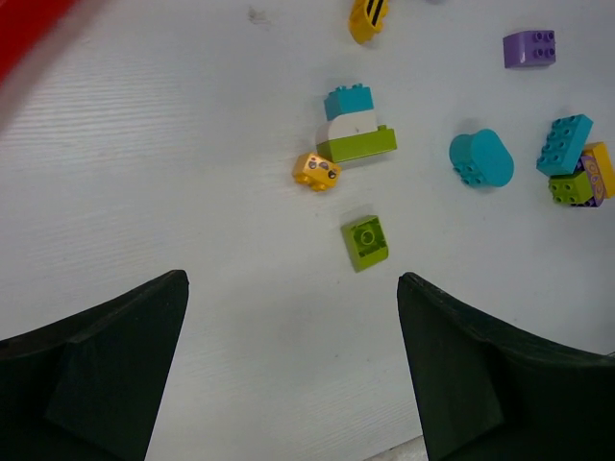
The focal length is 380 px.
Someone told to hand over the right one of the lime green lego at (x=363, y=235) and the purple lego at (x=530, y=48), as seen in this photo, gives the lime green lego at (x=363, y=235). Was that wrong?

yes

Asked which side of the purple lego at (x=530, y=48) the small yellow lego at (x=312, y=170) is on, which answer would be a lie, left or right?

right

